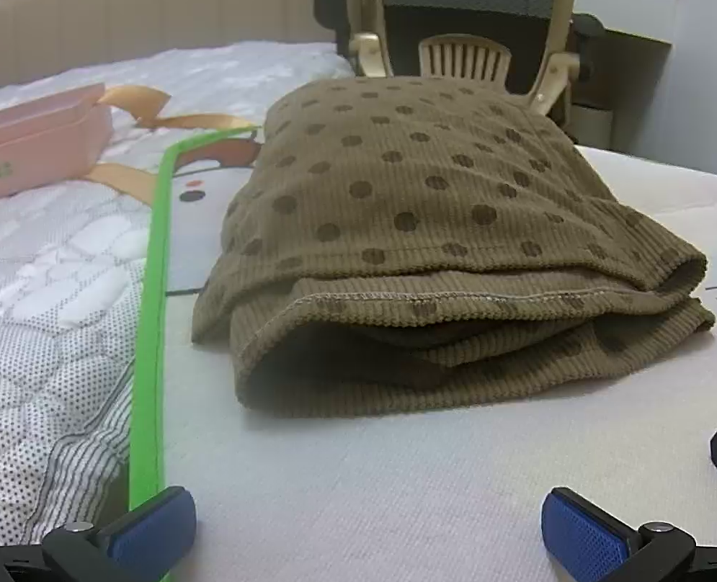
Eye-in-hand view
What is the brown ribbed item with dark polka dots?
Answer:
It is a folded piece of corduroy-like fabric, possibly a garment.
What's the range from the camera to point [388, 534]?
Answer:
approximately 0.147 m
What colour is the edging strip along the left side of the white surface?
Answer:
Bright green
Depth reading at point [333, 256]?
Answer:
approximately 0.212 m
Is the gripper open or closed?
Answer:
The gripper is open, with its two fingers spread apart.
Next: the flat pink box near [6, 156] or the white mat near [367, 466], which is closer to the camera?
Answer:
the white mat
